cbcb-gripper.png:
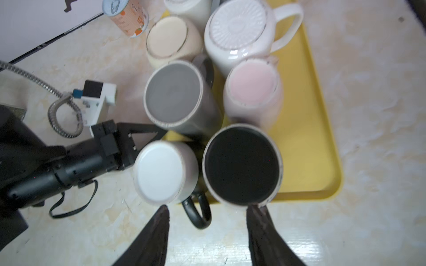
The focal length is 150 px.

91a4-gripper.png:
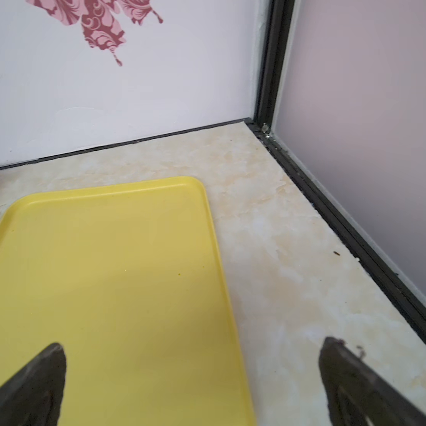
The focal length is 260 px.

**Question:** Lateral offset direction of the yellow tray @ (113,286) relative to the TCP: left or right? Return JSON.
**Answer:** {"result": "left"}

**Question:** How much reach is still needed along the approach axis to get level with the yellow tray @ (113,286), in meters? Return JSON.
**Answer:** {"result_m": 0.149}

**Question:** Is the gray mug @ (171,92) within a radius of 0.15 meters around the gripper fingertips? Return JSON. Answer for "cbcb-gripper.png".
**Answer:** {"result": true}

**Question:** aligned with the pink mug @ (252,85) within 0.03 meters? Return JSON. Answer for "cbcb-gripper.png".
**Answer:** {"result": false}

